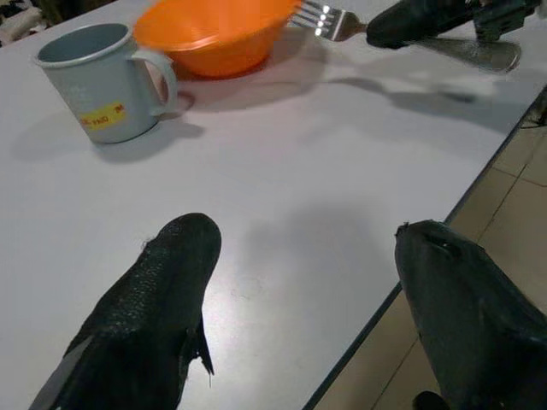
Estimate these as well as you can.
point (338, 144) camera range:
26.8 cm
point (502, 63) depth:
22.1 cm
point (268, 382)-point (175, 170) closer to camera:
point (268, 382)
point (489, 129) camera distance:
25.7 cm
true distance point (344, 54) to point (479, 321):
35.6 cm
